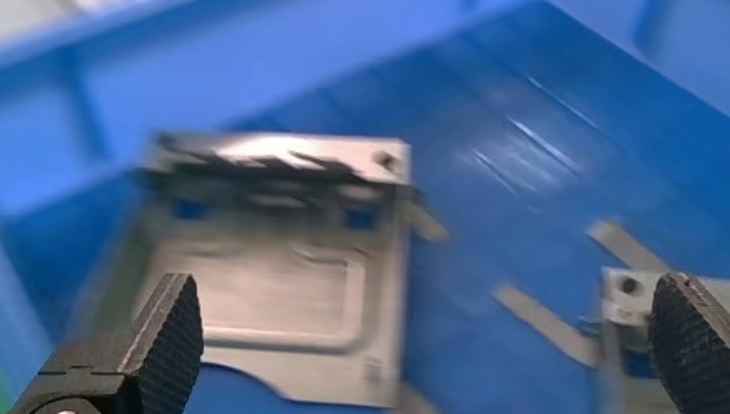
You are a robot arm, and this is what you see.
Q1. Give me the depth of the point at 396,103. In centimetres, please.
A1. roughly 44.3 centimetres

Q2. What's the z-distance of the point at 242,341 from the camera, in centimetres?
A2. roughly 31.2 centimetres

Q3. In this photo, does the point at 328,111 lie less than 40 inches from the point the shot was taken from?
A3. yep

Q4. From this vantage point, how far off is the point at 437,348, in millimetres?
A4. roughly 317 millimetres

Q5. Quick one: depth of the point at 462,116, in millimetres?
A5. roughly 435 millimetres

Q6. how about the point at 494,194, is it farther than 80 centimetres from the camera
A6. nope

